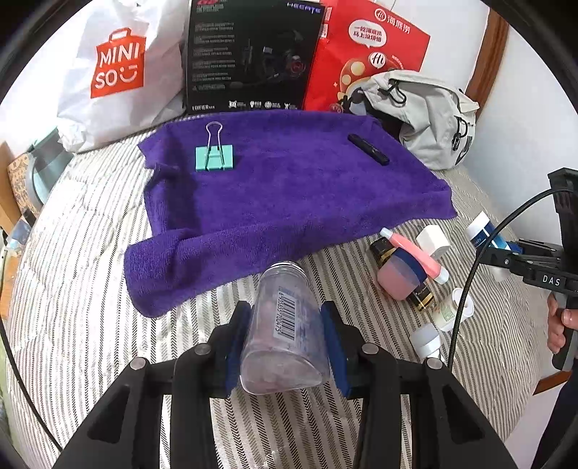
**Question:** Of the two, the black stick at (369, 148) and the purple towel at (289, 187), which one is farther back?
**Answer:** the black stick

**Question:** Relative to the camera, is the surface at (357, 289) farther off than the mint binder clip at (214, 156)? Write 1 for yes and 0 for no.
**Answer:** 0

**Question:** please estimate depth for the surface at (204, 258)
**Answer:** around 13.5cm

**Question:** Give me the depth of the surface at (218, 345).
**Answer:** around 7.6cm

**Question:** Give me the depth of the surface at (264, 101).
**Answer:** around 32.7cm

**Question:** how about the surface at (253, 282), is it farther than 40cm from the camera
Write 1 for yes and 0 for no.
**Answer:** 0

